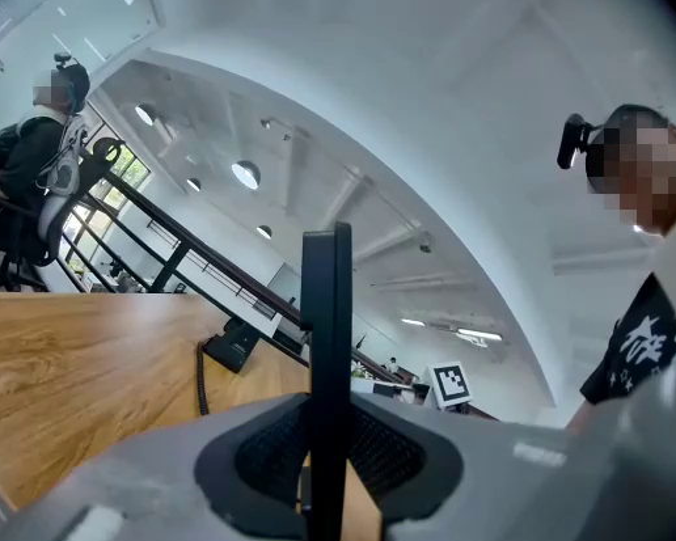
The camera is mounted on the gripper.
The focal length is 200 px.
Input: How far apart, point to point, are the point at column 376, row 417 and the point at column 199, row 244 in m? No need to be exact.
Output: 1.1 metres.
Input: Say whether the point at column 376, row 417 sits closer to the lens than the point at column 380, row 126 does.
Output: Yep.
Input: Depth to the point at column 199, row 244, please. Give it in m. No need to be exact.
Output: 0.9 metres.
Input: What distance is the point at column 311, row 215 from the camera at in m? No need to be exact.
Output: 4.4 metres.
